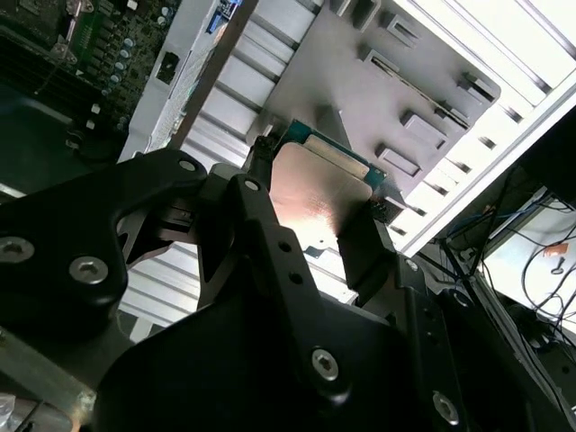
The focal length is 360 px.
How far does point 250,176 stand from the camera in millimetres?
113

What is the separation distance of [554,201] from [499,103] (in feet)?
3.723

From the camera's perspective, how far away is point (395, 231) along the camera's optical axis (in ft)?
1.676

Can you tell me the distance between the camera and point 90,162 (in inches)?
14.31

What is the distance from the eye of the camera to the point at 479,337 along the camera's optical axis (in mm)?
97

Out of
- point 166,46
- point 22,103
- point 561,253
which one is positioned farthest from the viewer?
point 561,253

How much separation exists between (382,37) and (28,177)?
35.3cm

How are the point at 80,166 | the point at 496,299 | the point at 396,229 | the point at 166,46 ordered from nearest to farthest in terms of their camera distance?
1. the point at 166,46
2. the point at 80,166
3. the point at 396,229
4. the point at 496,299

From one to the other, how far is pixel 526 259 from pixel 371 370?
1.696 m

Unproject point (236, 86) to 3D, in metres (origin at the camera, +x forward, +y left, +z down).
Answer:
(0.399, 0.056, -0.143)

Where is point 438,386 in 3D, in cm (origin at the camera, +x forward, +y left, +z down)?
(7.0, -3.0, 3.4)

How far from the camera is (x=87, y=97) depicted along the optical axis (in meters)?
0.380

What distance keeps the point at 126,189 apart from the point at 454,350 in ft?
0.322

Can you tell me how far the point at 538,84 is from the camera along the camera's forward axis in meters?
0.395

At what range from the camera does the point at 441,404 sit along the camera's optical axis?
2.62 inches

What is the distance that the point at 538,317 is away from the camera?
1685 millimetres

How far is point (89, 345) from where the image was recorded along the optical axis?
61 millimetres

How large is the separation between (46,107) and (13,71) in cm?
4.3

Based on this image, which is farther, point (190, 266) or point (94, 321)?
point (190, 266)

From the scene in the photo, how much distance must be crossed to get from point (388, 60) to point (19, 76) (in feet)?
1.254

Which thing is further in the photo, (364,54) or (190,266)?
(190,266)

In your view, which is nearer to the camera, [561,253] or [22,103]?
[22,103]

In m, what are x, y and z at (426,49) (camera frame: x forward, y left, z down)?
(0.369, -0.146, -0.172)
